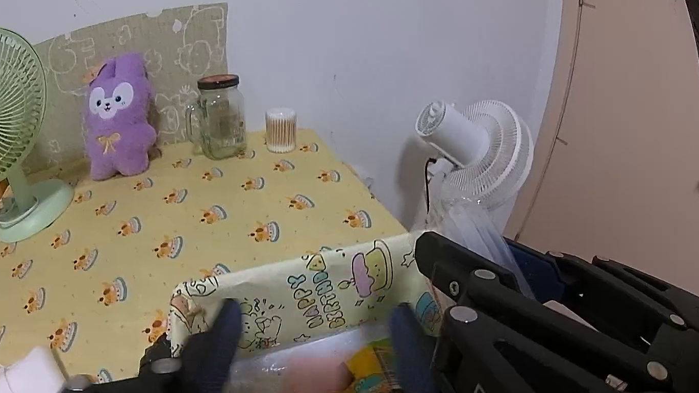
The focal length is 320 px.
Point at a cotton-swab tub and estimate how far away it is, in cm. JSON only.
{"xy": [281, 130], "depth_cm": 53.9}
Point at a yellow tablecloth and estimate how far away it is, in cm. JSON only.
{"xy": [208, 225], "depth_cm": 37.9}
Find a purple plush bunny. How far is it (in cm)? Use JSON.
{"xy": [120, 118], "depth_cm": 43.2}
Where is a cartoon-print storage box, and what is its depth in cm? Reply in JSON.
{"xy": [310, 291], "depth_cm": 20.1}
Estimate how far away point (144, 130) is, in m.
0.469
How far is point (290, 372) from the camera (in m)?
0.207
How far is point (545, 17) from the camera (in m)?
0.657
